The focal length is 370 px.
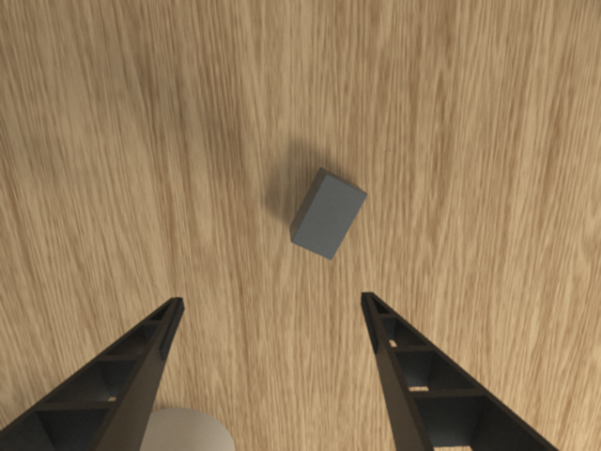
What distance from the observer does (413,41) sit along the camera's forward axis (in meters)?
0.216

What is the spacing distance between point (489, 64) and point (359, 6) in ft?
0.281

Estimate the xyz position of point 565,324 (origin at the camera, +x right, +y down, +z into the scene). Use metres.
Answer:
(0.199, 0.074, 0.279)

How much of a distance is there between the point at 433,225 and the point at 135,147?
195 millimetres

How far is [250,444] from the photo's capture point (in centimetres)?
29.1

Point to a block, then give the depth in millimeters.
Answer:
[326,213], 212 millimeters

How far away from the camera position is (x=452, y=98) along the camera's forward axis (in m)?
0.227

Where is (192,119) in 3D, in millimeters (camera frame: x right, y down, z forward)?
(-64, -62, 220)

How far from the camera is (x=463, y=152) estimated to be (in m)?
0.237

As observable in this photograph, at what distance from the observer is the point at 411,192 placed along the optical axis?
0.794 ft

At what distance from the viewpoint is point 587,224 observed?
0.257 meters

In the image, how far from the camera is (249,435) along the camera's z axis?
0.947 ft

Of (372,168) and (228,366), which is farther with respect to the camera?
(228,366)

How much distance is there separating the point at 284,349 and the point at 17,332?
18.1cm

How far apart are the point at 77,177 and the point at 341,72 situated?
17.0cm

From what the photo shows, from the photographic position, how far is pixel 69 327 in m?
0.253

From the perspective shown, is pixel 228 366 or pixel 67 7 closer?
pixel 67 7

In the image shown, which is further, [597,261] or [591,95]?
[597,261]
